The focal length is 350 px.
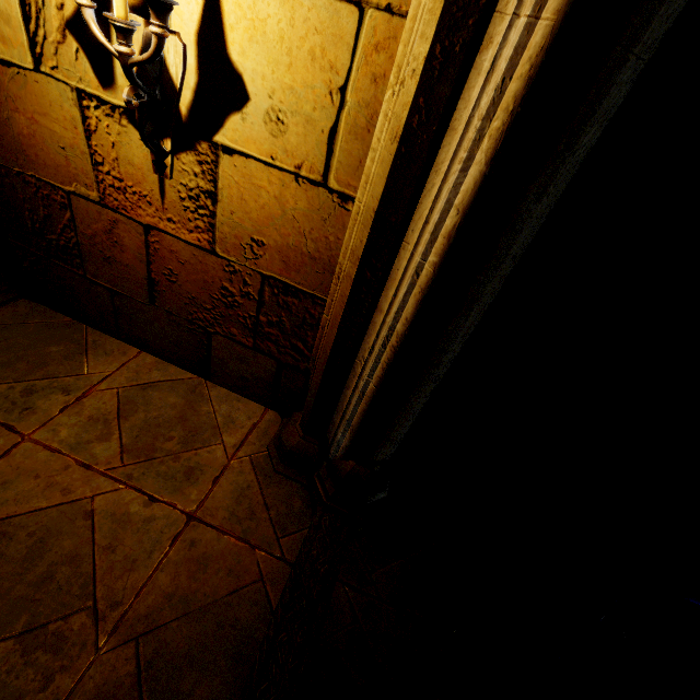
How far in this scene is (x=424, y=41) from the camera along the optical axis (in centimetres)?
106

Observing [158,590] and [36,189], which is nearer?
[158,590]

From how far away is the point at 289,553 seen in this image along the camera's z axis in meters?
2.08

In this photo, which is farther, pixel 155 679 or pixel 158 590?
pixel 158 590

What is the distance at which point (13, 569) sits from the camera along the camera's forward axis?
1700 millimetres

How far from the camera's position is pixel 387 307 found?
62.1 inches

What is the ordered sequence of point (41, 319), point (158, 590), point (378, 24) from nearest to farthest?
point (378, 24) → point (158, 590) → point (41, 319)

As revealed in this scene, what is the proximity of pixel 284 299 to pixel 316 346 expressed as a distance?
36 centimetres

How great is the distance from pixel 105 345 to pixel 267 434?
1518mm

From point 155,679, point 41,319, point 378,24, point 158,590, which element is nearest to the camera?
point 378,24

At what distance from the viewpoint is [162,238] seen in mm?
2148

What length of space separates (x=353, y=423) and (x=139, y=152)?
1867 mm

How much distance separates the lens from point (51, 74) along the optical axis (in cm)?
177

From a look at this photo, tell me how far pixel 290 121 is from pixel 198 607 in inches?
94.3

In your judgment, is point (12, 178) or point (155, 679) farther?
point (12, 178)

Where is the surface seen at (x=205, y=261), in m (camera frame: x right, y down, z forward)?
(-0.89, -0.54, 2.15)

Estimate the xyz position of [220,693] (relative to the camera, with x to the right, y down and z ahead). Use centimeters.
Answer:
(-59, 156, 159)

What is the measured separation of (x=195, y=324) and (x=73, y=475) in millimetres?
1146

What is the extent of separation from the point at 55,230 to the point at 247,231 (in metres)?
1.52

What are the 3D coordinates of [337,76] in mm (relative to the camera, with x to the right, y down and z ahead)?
(-51, -1103, 1409)

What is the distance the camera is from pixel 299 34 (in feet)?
4.50

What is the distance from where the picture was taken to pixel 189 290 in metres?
2.32

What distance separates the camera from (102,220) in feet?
7.25
